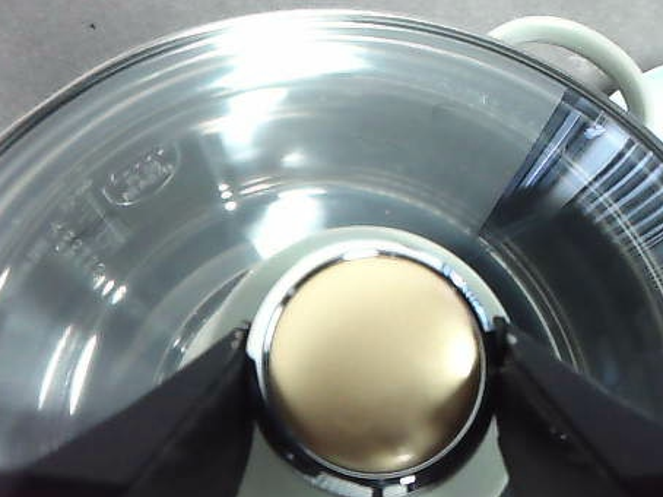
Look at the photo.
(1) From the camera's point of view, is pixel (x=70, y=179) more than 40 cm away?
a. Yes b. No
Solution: b.
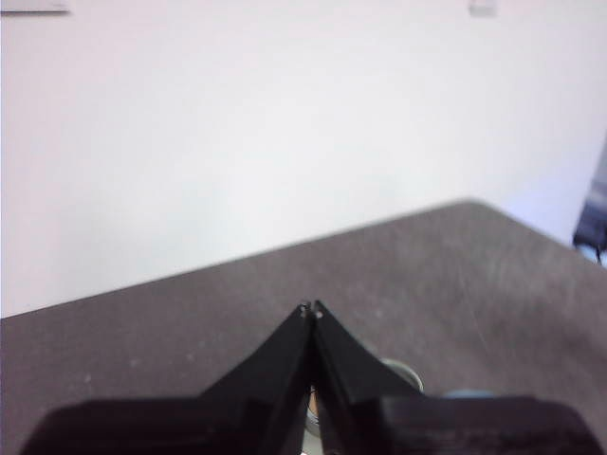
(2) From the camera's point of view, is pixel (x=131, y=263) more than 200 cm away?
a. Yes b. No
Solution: b.
